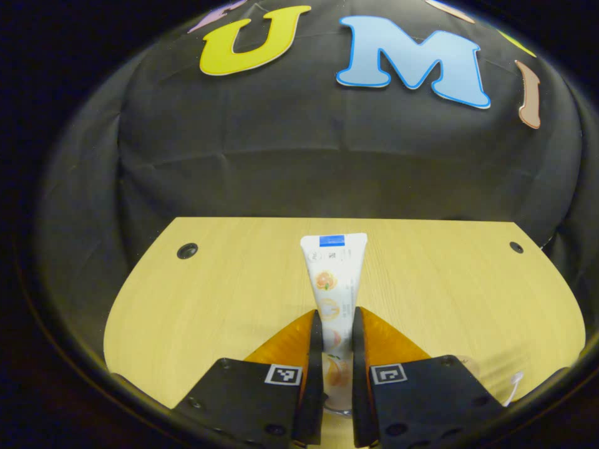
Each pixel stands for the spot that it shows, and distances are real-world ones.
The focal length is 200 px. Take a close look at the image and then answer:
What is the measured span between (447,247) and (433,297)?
184mm

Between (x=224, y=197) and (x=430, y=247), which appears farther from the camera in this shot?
(x=224, y=197)

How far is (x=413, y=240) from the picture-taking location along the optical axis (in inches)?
16.55

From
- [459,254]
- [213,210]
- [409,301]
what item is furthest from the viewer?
[213,210]

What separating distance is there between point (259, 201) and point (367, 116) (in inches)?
14.71

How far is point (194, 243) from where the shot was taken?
1.541ft

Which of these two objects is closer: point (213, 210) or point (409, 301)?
point (409, 301)

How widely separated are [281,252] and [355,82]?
459 millimetres

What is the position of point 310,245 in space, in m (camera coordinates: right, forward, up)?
(0.006, 0.108, -0.013)

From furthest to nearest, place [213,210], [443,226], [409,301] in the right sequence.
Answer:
[213,210] > [443,226] > [409,301]

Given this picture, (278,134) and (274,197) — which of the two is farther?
(274,197)

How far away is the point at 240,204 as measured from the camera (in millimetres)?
567

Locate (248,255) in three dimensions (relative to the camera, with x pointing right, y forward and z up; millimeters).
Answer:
(-112, 421, -75)

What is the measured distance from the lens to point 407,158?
0.395 metres

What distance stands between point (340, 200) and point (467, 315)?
42.4 centimetres

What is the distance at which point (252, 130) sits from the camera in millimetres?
433

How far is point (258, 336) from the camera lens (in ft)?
0.816

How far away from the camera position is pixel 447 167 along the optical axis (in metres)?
0.377

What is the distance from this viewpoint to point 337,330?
0.371ft

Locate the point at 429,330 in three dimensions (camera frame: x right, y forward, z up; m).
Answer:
(0.192, 0.217, -0.187)

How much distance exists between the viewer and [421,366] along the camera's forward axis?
52mm

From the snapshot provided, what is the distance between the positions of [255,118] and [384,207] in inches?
16.61

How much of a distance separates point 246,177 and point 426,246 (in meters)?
0.500
